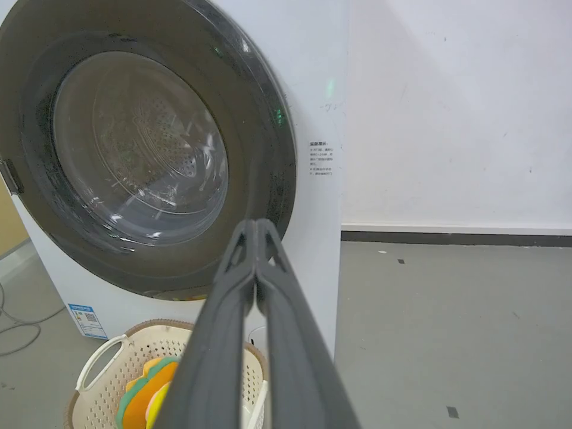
1. Depth reading at the white wall near [466, 120]?
The white wall near [466, 120] lies at roughly 815 millimeters from the camera.
2. Now find how far point [205, 129] is from point [534, 45].
Taking depth into account, point [534, 45] and point [205, 129] are 802 millimeters apart.
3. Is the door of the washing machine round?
Yes, the door of the washing machine is round.
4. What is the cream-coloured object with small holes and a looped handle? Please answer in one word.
Basket
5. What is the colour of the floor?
The floor is grey.
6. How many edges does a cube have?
Twelve edges
7. quick q: point [534, 45] farther from cam than point [167, 288]? Answer yes or no.
Yes.
8. Measure the white wall near [466, 120] to point [282, 27], straight line.
Taking depth into account, the white wall near [466, 120] and point [282, 27] are 681 millimeters apart.
